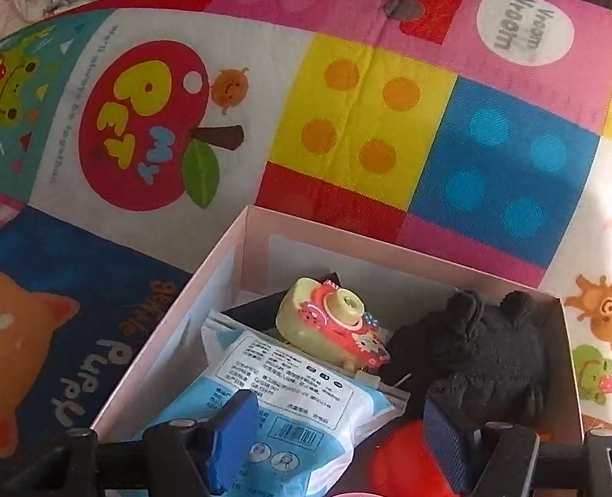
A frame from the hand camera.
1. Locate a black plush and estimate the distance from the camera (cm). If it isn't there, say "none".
(478, 356), 20.2 cm
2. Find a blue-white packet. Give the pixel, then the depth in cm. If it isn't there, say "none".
(282, 414), 16.0 cm
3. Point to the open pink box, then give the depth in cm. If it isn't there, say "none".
(207, 268), 23.4 cm
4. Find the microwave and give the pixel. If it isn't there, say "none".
none
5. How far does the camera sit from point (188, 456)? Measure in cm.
7.9 cm from the camera.
